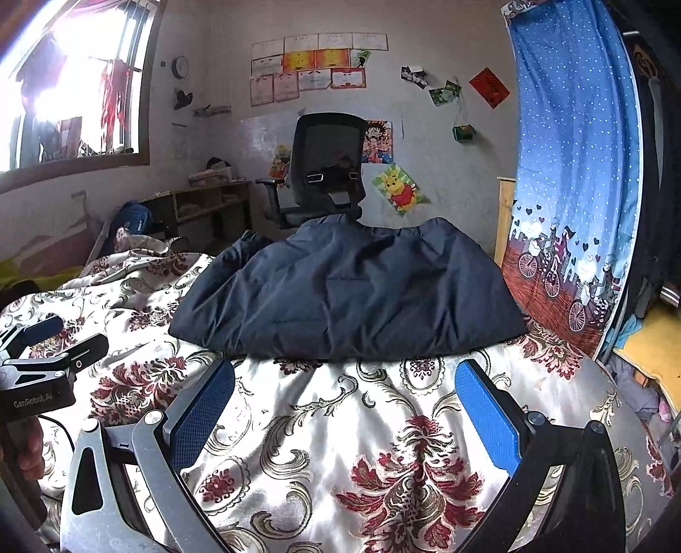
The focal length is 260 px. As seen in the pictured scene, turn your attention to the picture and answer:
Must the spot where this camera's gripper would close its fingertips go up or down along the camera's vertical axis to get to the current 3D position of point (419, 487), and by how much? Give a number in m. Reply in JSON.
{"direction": "down", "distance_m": 0.147}

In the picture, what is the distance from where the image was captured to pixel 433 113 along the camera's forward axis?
1.706 metres

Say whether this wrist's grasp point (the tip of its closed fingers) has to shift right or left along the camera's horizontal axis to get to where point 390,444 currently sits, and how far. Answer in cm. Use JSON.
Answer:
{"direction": "right", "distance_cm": 4.9}

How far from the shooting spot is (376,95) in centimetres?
167.3

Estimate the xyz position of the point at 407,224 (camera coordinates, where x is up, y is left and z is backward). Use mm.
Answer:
(524, -542, -2093)

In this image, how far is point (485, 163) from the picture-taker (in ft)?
6.040

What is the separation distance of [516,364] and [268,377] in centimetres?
32.8

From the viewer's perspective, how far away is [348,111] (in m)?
1.740

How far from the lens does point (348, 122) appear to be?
1110 mm

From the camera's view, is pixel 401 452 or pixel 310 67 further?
pixel 310 67

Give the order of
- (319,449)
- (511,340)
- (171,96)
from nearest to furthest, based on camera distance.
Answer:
(319,449), (511,340), (171,96)

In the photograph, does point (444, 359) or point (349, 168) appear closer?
point (444, 359)

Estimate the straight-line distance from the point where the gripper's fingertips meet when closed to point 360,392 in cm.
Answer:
20.9

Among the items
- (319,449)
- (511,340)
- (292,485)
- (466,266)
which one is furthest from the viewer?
(466,266)

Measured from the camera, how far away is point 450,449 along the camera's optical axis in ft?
0.701

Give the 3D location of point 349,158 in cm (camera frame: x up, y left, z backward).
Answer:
(67.8, -3.3, -126.4)

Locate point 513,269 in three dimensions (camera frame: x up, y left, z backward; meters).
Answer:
(0.074, -0.730, -0.946)

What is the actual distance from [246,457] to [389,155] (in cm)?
211.9

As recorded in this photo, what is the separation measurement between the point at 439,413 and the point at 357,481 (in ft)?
0.406

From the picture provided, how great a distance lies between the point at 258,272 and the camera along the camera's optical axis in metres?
0.386

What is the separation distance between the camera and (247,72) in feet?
5.110

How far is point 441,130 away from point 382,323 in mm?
2112

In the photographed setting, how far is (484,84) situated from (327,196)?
1929 mm

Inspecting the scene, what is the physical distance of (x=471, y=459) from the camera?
196 millimetres

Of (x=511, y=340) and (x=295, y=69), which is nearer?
(x=511, y=340)

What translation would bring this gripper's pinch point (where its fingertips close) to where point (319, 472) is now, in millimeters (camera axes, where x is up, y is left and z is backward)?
(-146, 24, -80)

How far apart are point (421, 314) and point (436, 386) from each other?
0.310ft
